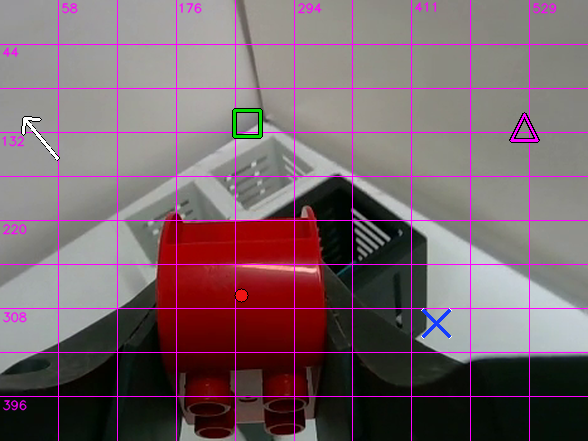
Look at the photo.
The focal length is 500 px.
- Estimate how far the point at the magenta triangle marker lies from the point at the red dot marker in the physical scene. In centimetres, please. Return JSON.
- {"value_cm": 39.9}
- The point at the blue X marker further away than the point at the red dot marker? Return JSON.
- {"value": true}
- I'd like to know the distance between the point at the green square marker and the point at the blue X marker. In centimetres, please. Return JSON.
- {"value_cm": 44.9}
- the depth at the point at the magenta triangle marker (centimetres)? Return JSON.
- {"value_cm": 42.5}
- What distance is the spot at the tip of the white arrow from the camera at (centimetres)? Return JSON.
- {"value_cm": 56.3}
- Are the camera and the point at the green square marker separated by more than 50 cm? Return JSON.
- {"value": true}
